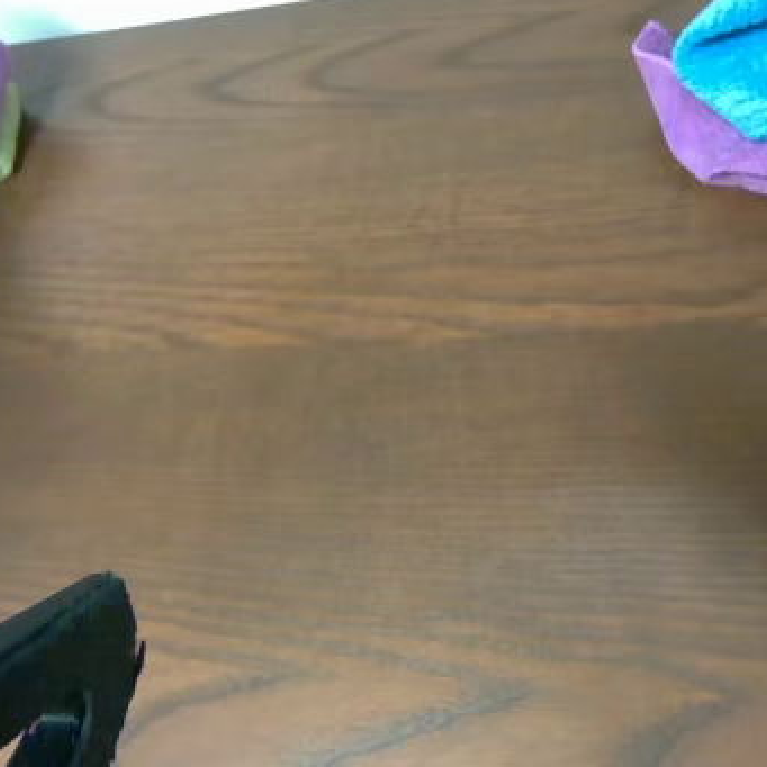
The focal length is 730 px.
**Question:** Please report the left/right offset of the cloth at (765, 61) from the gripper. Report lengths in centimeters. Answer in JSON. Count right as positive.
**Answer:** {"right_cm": 14.9}

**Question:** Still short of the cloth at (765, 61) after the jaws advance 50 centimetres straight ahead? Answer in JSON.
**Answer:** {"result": false}

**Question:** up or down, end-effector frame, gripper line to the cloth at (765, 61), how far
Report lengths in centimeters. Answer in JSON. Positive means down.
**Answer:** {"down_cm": -5.5}

